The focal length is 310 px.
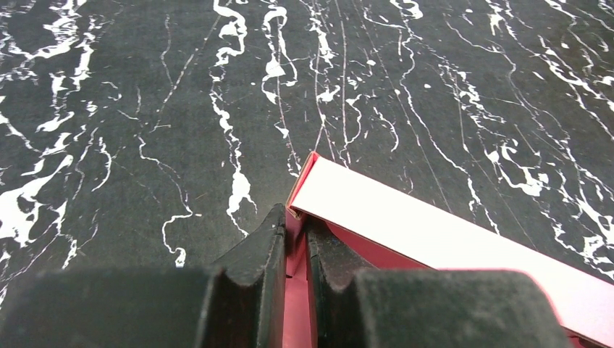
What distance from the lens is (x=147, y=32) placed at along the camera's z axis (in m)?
0.260

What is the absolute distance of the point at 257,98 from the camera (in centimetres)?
22.9

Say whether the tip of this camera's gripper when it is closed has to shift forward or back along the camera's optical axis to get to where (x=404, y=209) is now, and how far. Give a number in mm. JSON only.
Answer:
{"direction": "back", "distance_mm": 50}

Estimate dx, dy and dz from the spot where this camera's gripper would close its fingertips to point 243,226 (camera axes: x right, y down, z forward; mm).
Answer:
(-31, 11, 30)

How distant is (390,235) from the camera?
0.094 meters

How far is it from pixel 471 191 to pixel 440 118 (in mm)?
60

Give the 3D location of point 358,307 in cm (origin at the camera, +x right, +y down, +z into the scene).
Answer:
(0.7, 1.6, 3.9)

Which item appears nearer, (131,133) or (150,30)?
(131,133)

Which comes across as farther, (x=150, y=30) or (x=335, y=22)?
(x=335, y=22)

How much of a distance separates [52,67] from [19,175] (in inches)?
3.79

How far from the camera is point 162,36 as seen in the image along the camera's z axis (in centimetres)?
25.9

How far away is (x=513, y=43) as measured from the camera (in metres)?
0.282

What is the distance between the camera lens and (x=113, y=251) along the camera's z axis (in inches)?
6.62

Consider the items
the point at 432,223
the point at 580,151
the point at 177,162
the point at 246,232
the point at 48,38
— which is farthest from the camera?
the point at 48,38

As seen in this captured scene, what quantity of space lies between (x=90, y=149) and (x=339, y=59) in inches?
7.61

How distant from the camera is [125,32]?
0.847ft

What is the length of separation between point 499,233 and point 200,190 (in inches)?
7.17

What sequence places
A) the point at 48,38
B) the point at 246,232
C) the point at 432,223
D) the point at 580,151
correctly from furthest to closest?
1. the point at 48,38
2. the point at 580,151
3. the point at 246,232
4. the point at 432,223

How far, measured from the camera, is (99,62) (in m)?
0.239

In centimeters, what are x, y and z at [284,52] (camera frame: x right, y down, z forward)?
(-1.4, -10.2, 25.7)

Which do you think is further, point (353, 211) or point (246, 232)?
point (246, 232)

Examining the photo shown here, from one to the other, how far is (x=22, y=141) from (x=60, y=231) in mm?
76

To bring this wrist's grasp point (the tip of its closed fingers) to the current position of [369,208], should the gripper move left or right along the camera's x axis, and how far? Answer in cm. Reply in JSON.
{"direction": "right", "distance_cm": 2.4}

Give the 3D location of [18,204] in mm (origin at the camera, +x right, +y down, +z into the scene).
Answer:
(-163, 16, 178)

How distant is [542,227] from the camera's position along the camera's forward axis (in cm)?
19.1

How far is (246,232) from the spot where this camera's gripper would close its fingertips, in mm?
43

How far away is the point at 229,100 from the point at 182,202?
0.084 meters
